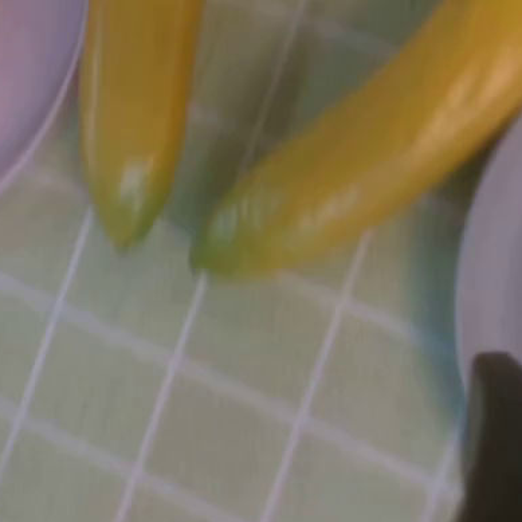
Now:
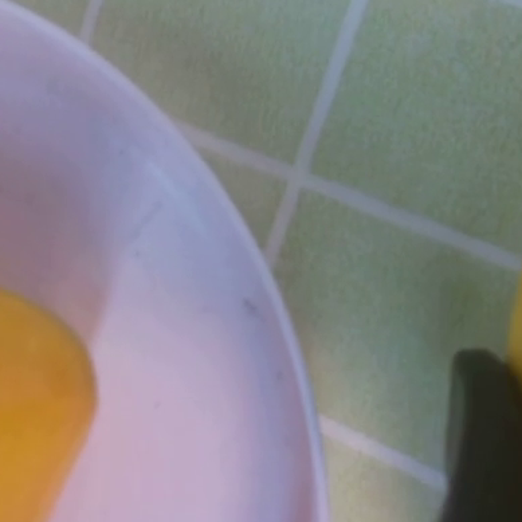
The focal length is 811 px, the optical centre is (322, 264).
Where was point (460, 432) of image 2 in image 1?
on the gripper
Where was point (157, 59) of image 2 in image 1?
out of view
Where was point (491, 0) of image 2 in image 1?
out of view
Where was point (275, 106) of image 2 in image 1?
out of view
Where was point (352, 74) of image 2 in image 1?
out of view
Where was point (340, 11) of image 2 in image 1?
out of view
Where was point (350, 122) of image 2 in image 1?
out of view
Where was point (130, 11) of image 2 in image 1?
out of view
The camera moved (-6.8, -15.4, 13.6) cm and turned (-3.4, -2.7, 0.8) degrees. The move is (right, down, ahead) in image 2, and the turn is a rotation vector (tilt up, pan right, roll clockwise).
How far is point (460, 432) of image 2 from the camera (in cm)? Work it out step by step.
In image 1: it moves with the camera, so can't triangulate
Depth: about 9.4 cm
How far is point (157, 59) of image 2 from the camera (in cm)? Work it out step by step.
In image 1: out of view, so can't triangulate
Depth: about 17.0 cm
